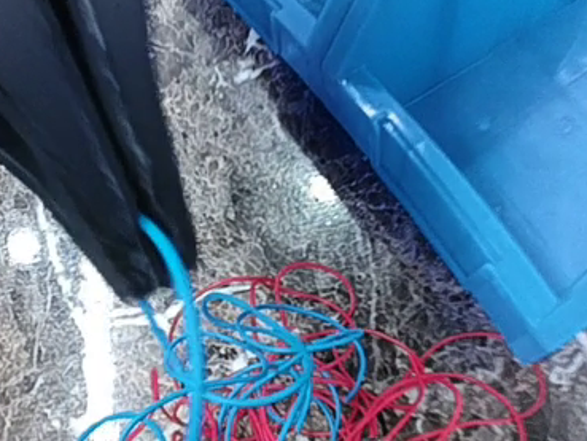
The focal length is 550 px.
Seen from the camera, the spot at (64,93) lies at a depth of 73 mm.
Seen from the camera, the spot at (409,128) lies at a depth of 217 mm.
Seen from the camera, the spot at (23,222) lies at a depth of 272 mm.
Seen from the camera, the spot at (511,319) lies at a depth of 196 mm.
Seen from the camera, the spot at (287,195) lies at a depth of 270 mm.
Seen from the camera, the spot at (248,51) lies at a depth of 309 mm.
